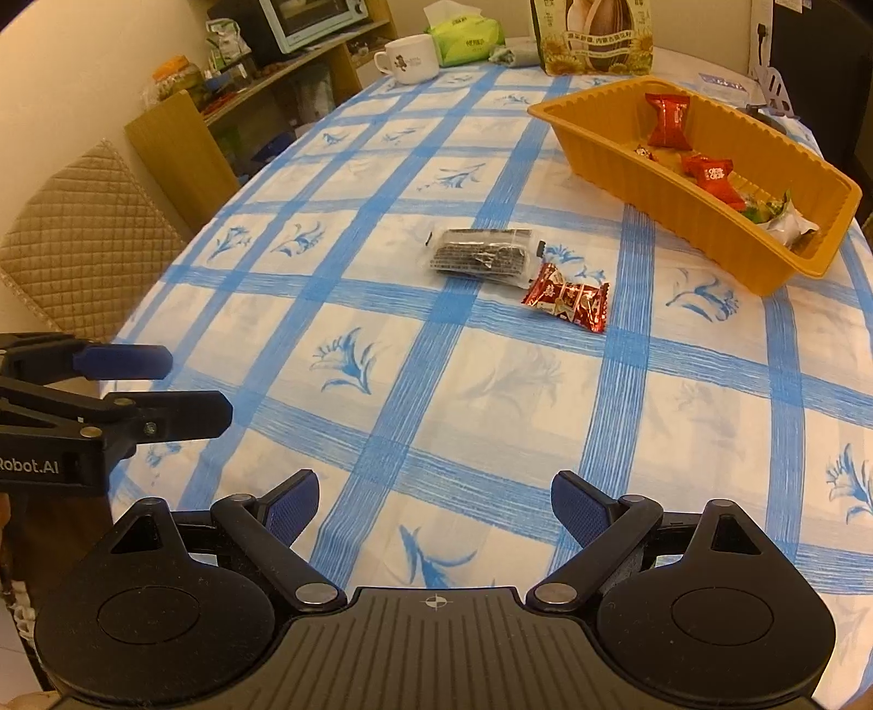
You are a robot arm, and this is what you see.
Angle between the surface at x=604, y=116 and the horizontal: 75°
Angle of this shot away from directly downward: 37°
